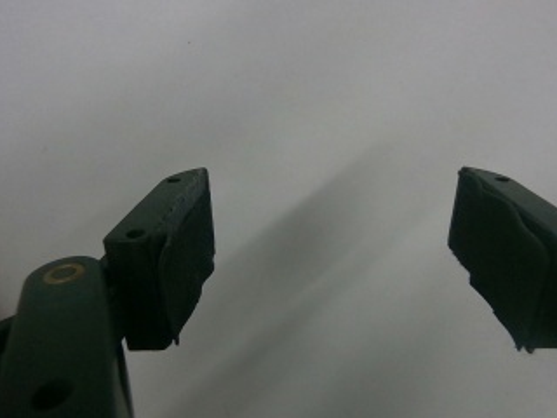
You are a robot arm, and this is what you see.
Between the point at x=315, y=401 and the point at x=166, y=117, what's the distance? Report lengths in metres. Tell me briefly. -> distance from the point at x=315, y=401 to the point at x=166, y=117 is roughly 0.117 metres
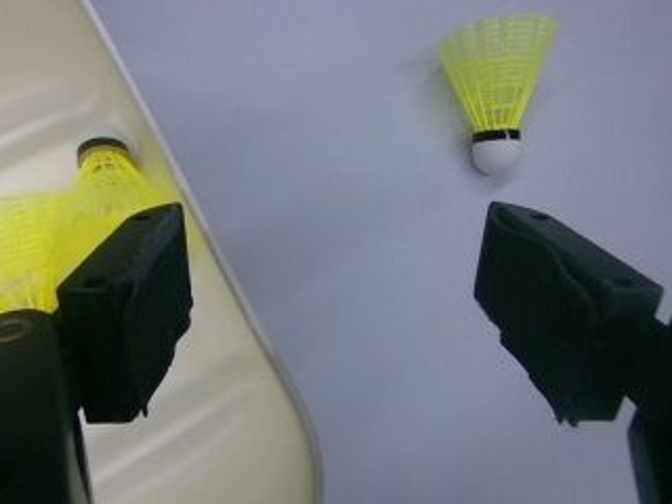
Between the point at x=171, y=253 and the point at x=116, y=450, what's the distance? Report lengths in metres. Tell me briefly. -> distance from the point at x=171, y=253 to the point at x=116, y=450 is roughly 0.171 metres
